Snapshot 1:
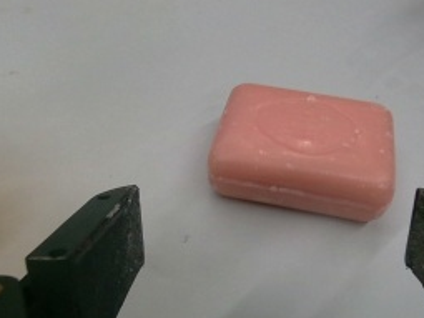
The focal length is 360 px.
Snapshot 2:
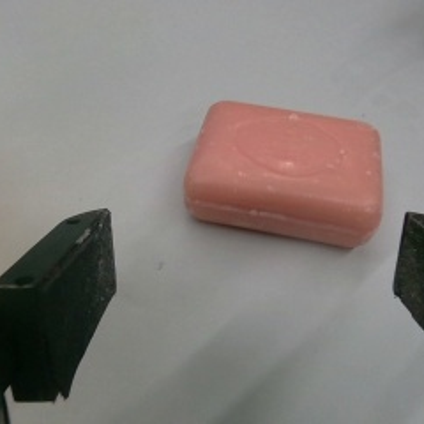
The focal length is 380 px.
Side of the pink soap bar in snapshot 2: right.
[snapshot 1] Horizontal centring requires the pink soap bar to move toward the left.
